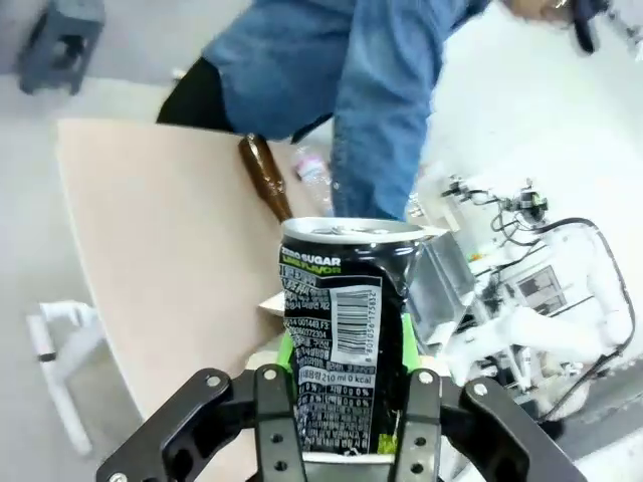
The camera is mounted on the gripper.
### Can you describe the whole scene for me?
A black gripper holds a dark drink can close to the camera, above a pale tabletop with a brown bottle-shaped object on it. A person in a blue denim shirt is next to the table, and white robotic equipment with cables is on the right. The floor around them is light coloured.

### Measure the black can near (342, 331) to pixel (249, 256), straight line. Reply in plain English.
As the crow flies, the black can near (342, 331) to pixel (249, 256) is 19.2 inches.

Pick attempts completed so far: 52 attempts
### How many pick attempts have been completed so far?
So far, 52 pick attempts have been completed.

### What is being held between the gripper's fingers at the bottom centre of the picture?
A black drink can

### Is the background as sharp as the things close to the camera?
No, it's blurrier

### From this vantage point, how far off is pixel (227, 305)? Reply in plain English.
The distance between the lens and pixel (227, 305) is 19.6 inches.

